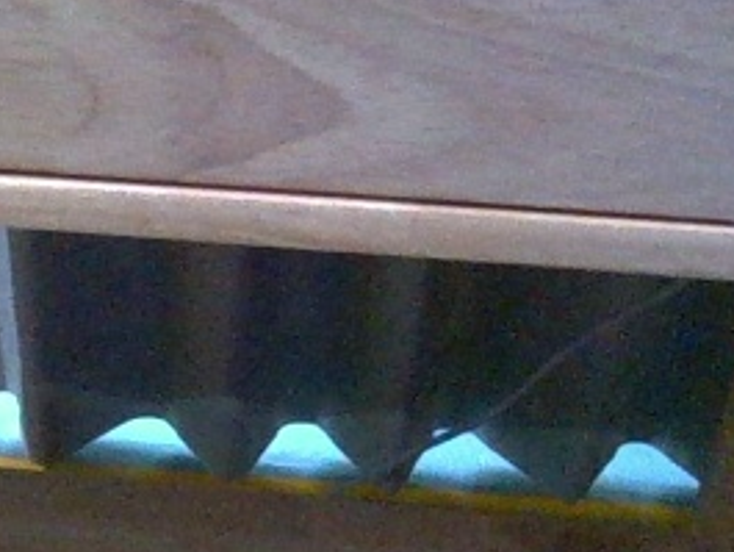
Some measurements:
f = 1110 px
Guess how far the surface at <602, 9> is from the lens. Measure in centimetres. ~33.4 centimetres
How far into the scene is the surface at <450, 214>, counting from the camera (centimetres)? ~36.2 centimetres
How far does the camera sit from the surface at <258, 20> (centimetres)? ~33.4 centimetres
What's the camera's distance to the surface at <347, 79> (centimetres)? ~34.3 centimetres
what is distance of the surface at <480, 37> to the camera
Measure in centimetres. ~33.7 centimetres
